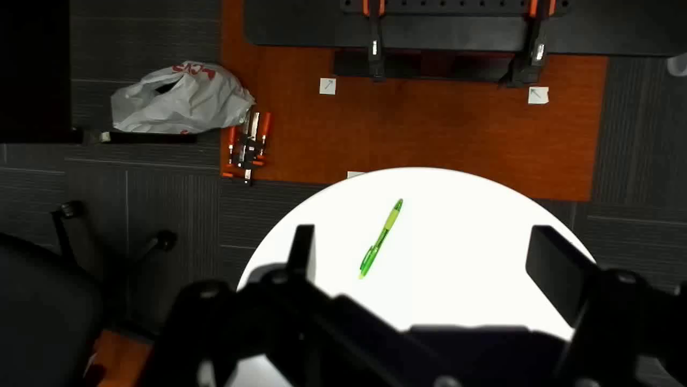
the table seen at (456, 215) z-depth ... 575 millimetres.
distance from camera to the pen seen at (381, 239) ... 594 millimetres.
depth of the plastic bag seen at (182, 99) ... 1089 millimetres.
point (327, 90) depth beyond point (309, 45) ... 772 millimetres.
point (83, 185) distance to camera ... 1478 millimetres.
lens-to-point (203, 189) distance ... 1421 millimetres.
